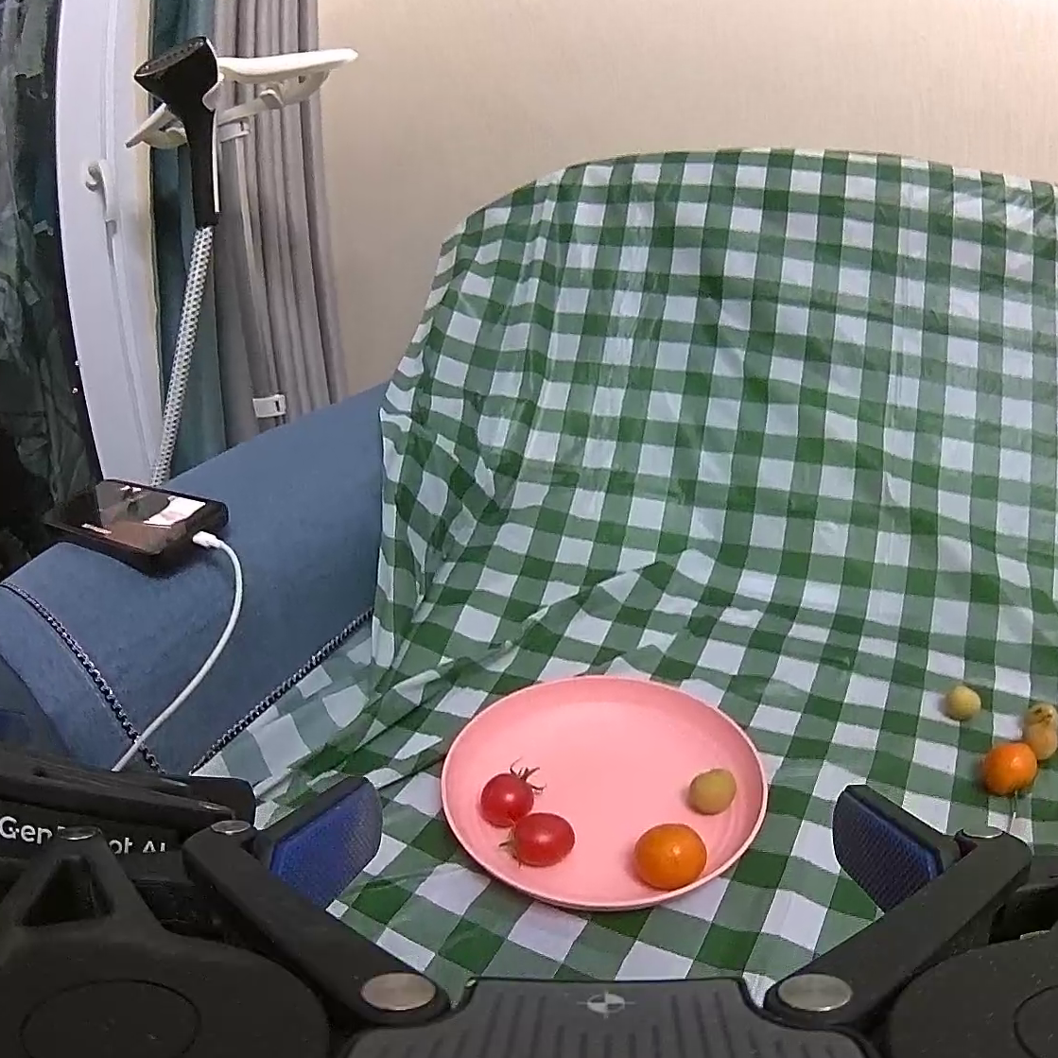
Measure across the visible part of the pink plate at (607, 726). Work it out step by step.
True span ~ 20.1 cm
Edges: (440, 793), (768, 793)
Span in the image = 768 - 440 = 328 px
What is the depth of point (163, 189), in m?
0.74
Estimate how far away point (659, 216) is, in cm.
70.9
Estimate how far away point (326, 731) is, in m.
0.45
